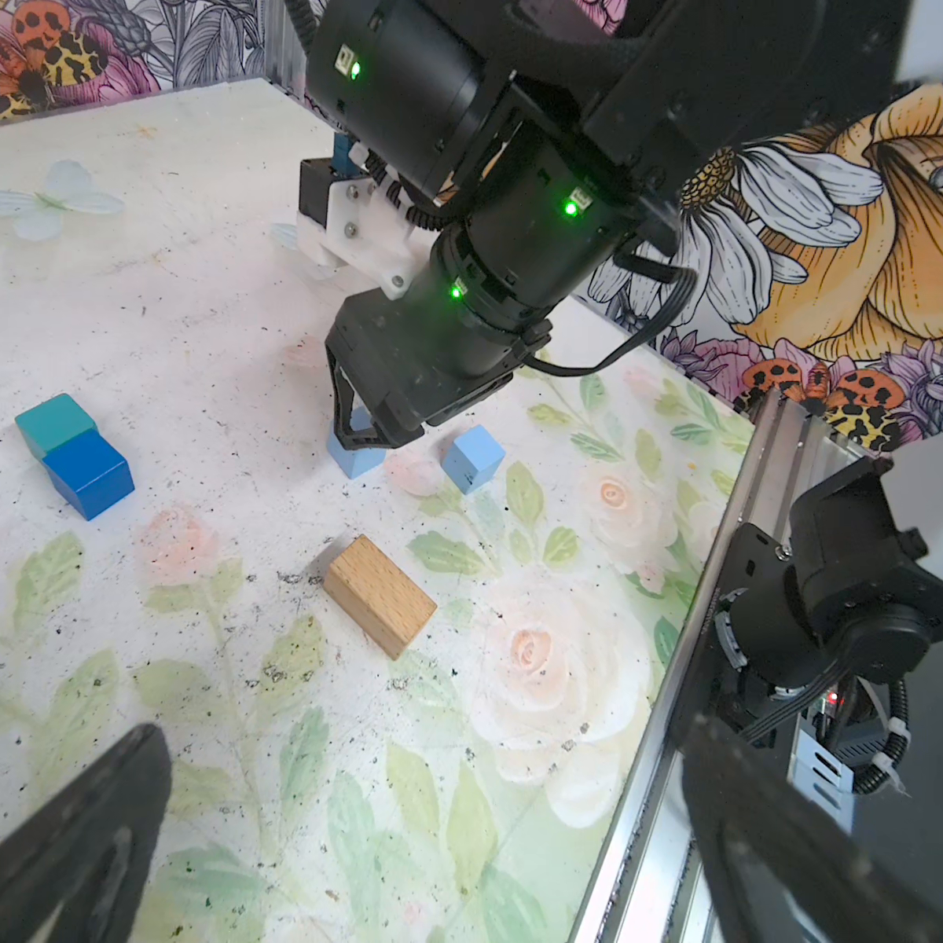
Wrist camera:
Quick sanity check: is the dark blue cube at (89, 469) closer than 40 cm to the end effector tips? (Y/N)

Y

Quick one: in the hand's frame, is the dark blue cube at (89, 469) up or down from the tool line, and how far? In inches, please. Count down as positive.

2.0

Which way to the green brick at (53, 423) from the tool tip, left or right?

left

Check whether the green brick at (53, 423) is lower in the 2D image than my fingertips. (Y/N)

N

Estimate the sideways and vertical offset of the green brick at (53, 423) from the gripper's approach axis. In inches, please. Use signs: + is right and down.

(-8.3, 1.3)

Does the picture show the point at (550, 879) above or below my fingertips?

below

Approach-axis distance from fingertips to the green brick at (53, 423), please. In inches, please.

8.6

